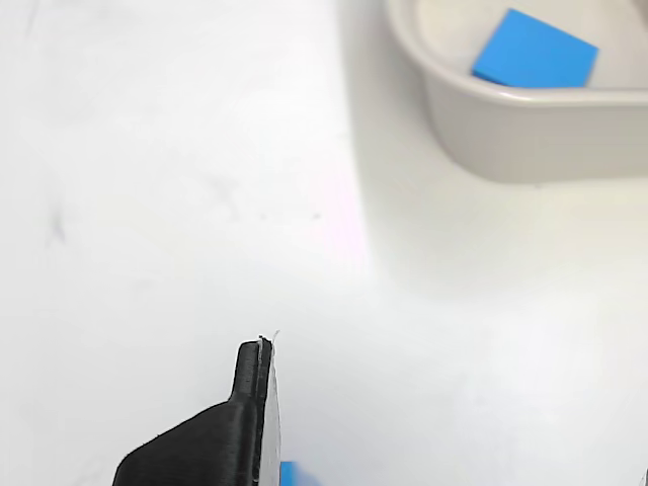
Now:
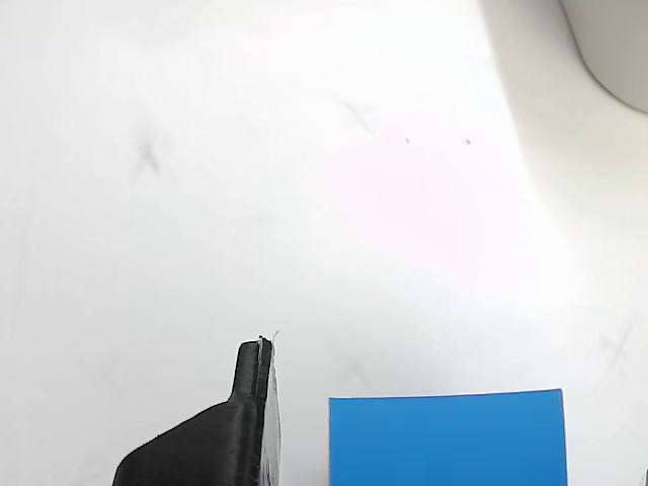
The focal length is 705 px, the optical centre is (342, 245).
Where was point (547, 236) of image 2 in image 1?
[379, 306]
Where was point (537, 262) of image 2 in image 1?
[366, 330]
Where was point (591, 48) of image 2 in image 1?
[441, 123]
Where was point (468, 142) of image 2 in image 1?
[317, 220]
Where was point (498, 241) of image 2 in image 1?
[334, 311]
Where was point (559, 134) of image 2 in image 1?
[403, 208]
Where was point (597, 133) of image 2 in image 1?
[442, 205]
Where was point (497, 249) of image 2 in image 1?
[332, 318]
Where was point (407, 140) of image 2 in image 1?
[264, 220]
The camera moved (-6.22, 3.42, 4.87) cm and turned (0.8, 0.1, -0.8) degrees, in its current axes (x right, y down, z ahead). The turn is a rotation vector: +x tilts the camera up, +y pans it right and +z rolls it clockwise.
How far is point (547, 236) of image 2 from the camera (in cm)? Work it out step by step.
Same point in image 1: (379, 306)
Lens distortion: too large to triangulate
Depth ≈ 25.4 cm
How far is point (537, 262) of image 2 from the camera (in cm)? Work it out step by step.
Same point in image 1: (366, 330)
Lens distortion: too large to triangulate
Depth ≈ 25.0 cm
